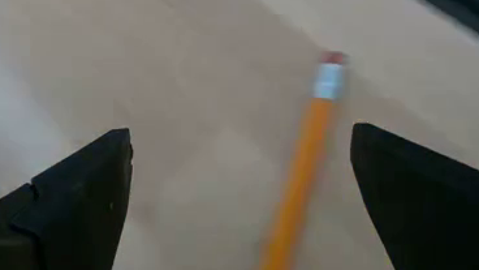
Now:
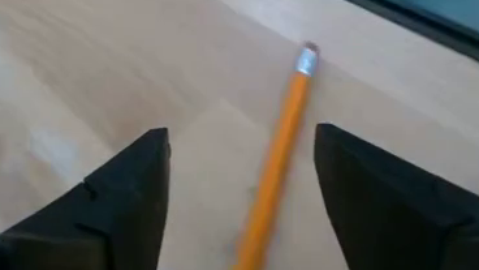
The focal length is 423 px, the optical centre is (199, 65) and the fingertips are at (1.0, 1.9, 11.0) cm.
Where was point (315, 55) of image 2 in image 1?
[342, 70]
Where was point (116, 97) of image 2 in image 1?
[108, 118]
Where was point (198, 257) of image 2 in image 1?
out of view
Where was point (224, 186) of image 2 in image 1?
[227, 238]
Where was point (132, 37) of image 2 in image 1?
[127, 35]
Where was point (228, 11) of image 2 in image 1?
out of view
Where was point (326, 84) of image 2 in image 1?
[351, 108]
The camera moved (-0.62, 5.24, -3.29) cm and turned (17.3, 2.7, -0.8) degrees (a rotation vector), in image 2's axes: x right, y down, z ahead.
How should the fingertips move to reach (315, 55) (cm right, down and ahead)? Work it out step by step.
Match in image 1: (342, 70)
Lens distortion: small
Without the rotation = (342, 70) rotated by (-17.3, -2.7, 0.8) degrees = (326, 203)
Disparity in y = 203 - 55 = 148 px
Pixels from centre = 203 - 65 = 138 px
Depth = (focal length * move down - pixels from centre * move ahead) / disparity = (423 * 5.24 - 138 * (-3.29)) / 148 = (2216.52 - (-454.02)) / 148 = 2670.54 / 148 = 18.0 cm
Right of the camera = (x - centre x) * depth / focal length = (315 - 199) * 18.0 / 423 = 4.9 cm
Down from the camera = (y - centre y) * depth / focal length = (55 - 65) * 18.0 / 423 = -0.4 cm
From the fingertips = (right, down, depth) - fingertips = (4.9, -0.4, 18.0) - (1.0, 1.9, 11.0) = (3.9, -2.3, 7.0) cm
Would the fingertips close on that exact spot? no
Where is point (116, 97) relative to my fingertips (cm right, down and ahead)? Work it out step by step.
Match in image 1: (108, 118)
Lens distortion: small
Without the rotation = (108, 118) rotated by (-17.3, -2.7, 0.8) degrees = (76, 257)
Disparity in y = 257 - 97 = 160 px
Pixels from centre = 257 - 65 = 192 px
Depth = (focal length * move down - pixels from centre * move ahead) / disparity = (423 * 5.24 - 192 * (-3.29)) / 160 = (2216.52 - (-631.68)) / 160 = 2848.2 / 160 = 17.8 cm
Right of the camera = (x - centre x) * depth / focal length = (116 - 199) * 17.8 / 423 = -3.5 cm
Down from the camera = (y - centre y) * depth / focal length = (97 - 65) * 17.8 / 423 = 1.3 cm
From the fingertips = (right, down, depth) - fingertips = (-3.5, 1.3, 17.8) - (1.0, 1.9, 11.0) = (-4.5, -0.6, 6.8) cm
Would the fingertips close on that exact spot? no
